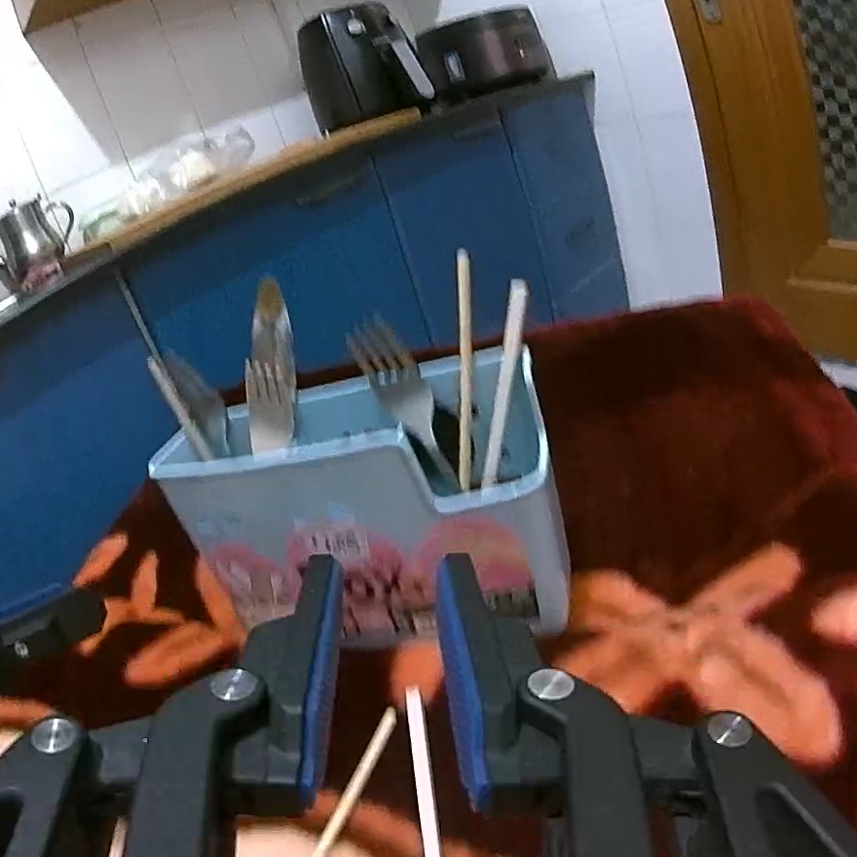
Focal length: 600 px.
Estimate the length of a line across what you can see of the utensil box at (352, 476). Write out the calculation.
Actual size ≈ 13.7 cm
Opposite edges: (337, 383), (380, 646)
Size in pixels = √((380 − 337)² + (646 − 383)²) = 266 px
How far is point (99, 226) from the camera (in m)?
1.036
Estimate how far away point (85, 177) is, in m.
1.074
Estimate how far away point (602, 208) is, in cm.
143.3
